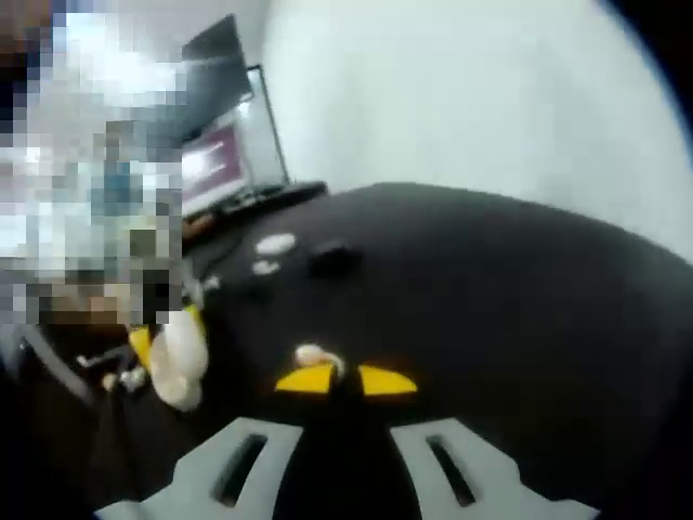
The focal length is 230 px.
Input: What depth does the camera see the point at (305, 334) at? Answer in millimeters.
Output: Somewhere near 163 millimeters.
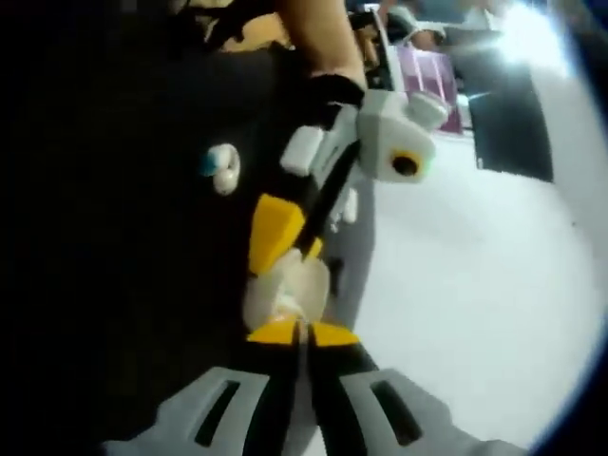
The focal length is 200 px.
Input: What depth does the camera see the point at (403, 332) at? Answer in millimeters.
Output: Somewhere near 535 millimeters.
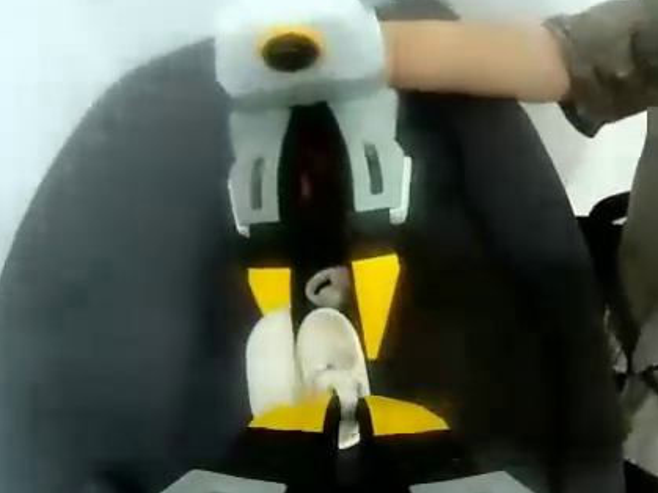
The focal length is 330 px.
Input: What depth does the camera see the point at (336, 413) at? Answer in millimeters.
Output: Somewhere near 105 millimeters.
